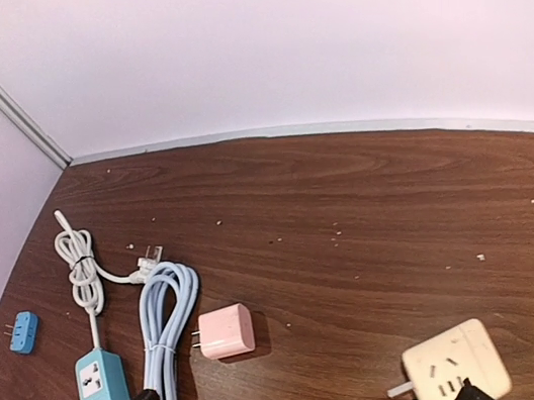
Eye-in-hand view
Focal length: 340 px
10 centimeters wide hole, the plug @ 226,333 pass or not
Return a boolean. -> True
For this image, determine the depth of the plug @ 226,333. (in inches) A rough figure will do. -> About 11 inches from the camera.
